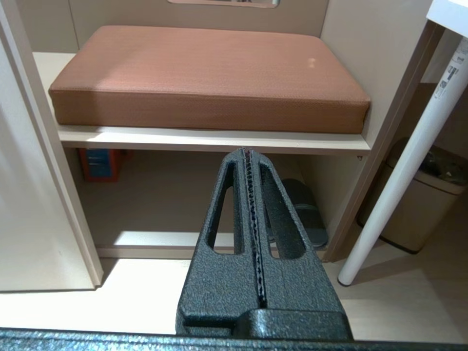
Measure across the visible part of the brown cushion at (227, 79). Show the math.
Physical span ~ 68.2 cm
Edge pixels: (59, 74), (356, 83)
Span in the image = sqrt((356 - 59)**2 + (83 - 74)**2) = 297 px
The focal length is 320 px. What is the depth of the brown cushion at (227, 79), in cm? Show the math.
Distance from the camera = focal length * physical span / span in the image = 320 * 68.2 / 297 = 73.5 cm
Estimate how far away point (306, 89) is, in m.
0.690
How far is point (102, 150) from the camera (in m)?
1.012
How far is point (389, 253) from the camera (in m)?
1.007
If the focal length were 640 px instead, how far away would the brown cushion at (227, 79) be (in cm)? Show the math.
Distance from the camera = focal length * physical span / span in the image = 640 * 68.2 / 297 = 147.0 cm
